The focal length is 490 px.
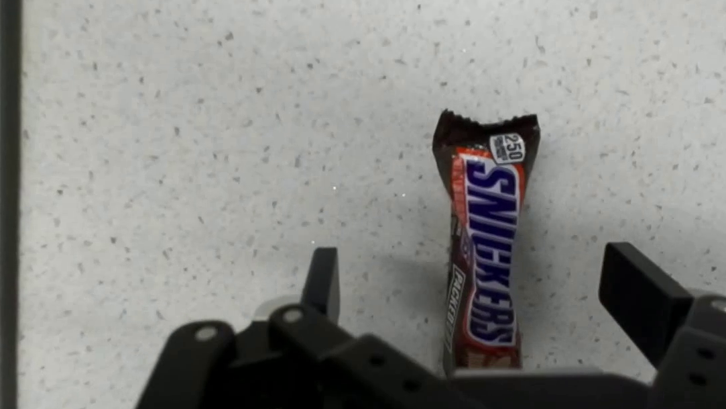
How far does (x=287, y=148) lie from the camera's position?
19.1 centimetres

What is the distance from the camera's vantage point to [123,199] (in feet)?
0.646

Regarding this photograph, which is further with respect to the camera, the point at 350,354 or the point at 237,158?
the point at 237,158

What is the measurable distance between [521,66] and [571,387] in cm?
12.7

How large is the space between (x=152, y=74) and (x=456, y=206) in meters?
0.121

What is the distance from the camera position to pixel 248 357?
0.368 feet

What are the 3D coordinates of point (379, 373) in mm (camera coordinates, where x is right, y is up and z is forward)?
(3, -31, 89)

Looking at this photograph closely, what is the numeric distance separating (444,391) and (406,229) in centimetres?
11.8

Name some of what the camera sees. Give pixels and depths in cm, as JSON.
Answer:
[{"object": "candy bar", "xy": [491, 240], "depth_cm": 16.9}]

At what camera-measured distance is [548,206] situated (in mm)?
197

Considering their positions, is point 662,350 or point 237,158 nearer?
point 662,350

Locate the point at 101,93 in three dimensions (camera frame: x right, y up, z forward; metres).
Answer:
(-0.097, 0.041, 0.187)

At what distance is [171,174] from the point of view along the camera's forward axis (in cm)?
19.4

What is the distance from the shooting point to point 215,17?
0.180 m

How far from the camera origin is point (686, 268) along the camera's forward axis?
0.205m

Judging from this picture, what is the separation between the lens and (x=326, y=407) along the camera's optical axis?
9.8 cm
